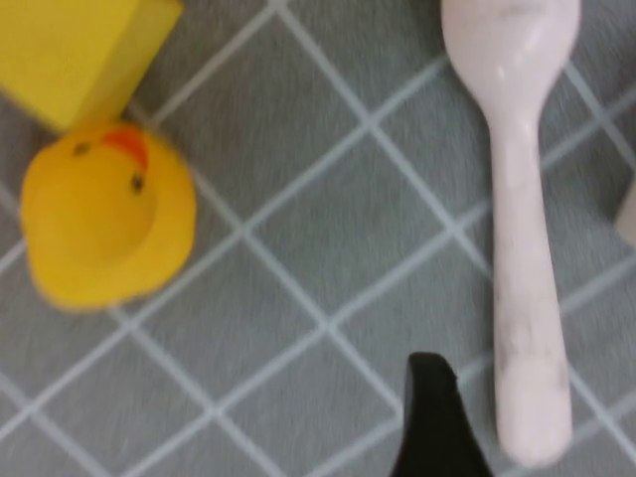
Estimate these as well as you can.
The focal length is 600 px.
Query: What depth would a depth sensor at the camera report for the surface at x=268, y=193, in centimetres? Answer in a sentence.
Result: Measured from the camera, the surface at x=268, y=193 is 18.2 cm away.
Query: Given 41 cm, is the surface at x=531, y=174 nearer the camera than that? Return a boolean.
Result: true
Query: depth of the surface at x=311, y=194
Give it in centimetres. Answer in a sentence.
Result: The surface at x=311, y=194 sits 18.1 cm from the camera.
Query: How far away from the viewer does the surface at x=552, y=75 sit, in centimetres? Answer in a sentence.
Result: Seen from the camera, the surface at x=552, y=75 lies at a depth of 15.1 cm.
Query: If I'm looking through this camera, how far away is the surface at x=614, y=106, in centimetres? Answer in a sentence.
Result: The camera is separated from the surface at x=614, y=106 by 16.8 cm.
Query: what is distance between the surface at x=311, y=194 and the surface at x=552, y=75
Give it in centimetres. Answer in a sentence.
Result: Going straight from the surface at x=311, y=194 to the surface at x=552, y=75 covers 7.2 cm.
Query: What depth does the camera see the surface at x=135, y=429 at, in centimetres? Answer in a sentence.
Result: From where the picture was taken, the surface at x=135, y=429 is about 21.0 cm away.
